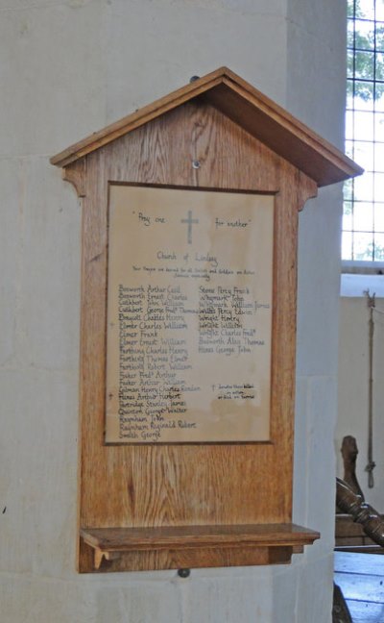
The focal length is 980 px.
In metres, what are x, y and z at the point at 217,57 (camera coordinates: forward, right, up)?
(2.59, 0.07, 0.67)

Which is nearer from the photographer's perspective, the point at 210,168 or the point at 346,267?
the point at 210,168

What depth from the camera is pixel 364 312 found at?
6.09 meters

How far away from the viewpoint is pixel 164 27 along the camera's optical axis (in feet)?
8.39

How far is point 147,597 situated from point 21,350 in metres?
0.71

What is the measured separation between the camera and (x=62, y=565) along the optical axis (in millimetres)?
2500

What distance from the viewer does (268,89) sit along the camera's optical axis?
2637mm

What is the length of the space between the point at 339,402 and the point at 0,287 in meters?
3.84

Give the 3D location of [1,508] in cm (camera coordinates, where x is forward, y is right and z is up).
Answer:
(253, -49, -51)

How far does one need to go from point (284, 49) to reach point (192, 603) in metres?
1.49

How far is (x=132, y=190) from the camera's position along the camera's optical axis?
7.83 ft

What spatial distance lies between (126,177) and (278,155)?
1.33 feet

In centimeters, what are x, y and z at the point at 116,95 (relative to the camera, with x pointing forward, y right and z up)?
(251, -19, 55)

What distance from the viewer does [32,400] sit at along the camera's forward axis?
254 cm

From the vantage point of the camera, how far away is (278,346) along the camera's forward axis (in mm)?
2477

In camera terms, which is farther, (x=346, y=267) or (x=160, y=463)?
(x=346, y=267)

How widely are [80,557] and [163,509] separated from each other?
23 cm

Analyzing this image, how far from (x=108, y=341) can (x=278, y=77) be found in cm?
87

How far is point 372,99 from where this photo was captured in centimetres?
670

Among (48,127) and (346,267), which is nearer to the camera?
(48,127)

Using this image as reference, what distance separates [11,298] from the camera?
2543 millimetres
